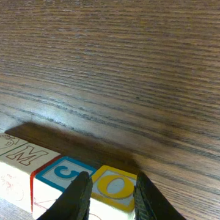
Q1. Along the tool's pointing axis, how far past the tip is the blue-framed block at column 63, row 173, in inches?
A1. 0.8 inches

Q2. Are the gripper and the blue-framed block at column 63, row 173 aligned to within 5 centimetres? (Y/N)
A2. Y

